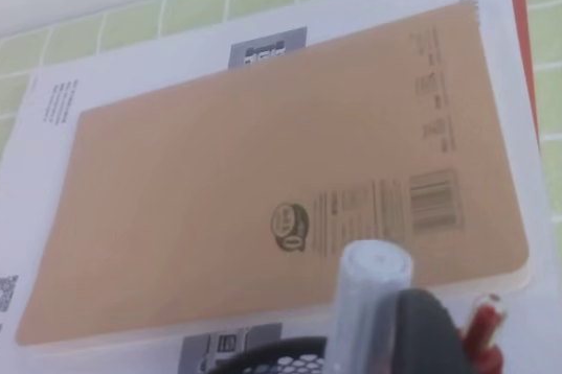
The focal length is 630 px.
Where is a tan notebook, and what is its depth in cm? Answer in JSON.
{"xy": [255, 185], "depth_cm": 28.1}
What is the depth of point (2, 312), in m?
0.313
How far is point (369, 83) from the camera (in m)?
0.294
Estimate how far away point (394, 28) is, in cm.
31.1
